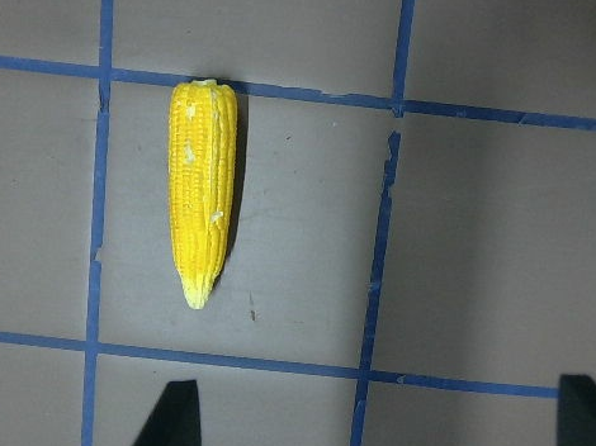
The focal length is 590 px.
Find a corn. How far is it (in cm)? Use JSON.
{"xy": [202, 105], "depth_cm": 44.1}
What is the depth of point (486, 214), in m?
0.494
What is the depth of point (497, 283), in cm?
50.4
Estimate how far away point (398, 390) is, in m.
0.521
